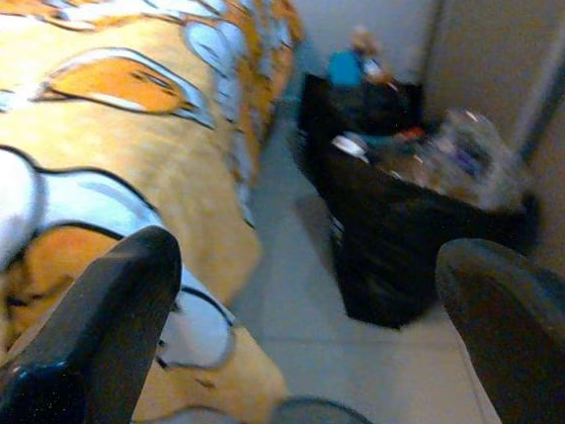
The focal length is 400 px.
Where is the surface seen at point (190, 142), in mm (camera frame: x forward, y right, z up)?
(495, -114, 85)

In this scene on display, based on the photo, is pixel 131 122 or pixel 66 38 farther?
pixel 66 38

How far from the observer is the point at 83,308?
0.064m

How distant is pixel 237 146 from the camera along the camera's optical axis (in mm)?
702

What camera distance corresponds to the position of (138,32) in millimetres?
594

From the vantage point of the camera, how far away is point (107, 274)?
74 mm

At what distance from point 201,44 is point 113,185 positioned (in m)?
0.369

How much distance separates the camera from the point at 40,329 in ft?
0.205

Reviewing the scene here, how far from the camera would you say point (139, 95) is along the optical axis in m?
0.472

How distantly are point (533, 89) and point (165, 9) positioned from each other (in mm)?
727

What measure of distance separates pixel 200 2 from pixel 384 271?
0.671 meters

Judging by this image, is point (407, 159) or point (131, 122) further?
point (407, 159)

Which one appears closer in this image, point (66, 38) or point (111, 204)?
point (111, 204)

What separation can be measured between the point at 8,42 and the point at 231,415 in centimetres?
58.6

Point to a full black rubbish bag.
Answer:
[410,227]

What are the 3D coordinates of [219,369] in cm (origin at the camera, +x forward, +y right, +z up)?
(45.3, -7.1, -17.8)

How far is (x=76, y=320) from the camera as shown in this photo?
0.062m

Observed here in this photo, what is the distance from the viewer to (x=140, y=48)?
1.802ft
